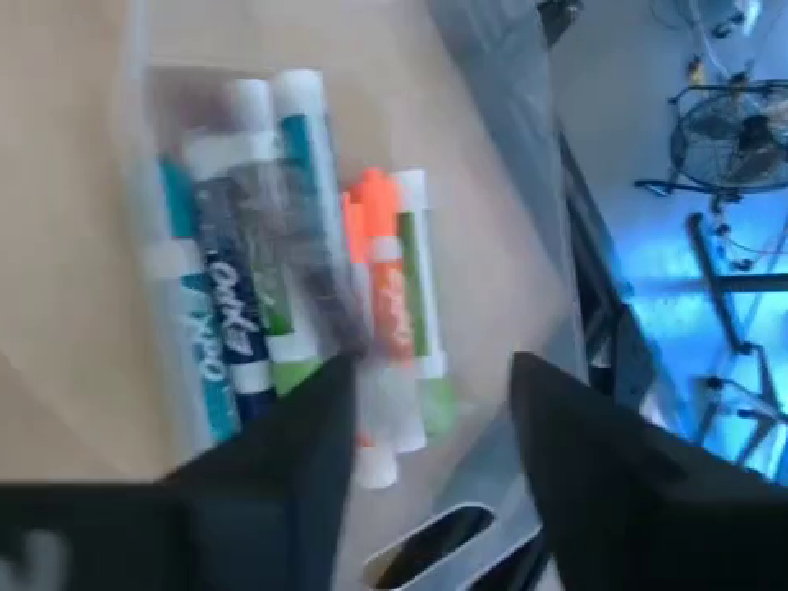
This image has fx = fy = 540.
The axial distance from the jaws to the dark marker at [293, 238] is 7.5cm.
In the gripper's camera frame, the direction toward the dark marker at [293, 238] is up.
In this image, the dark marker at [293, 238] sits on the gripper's left.
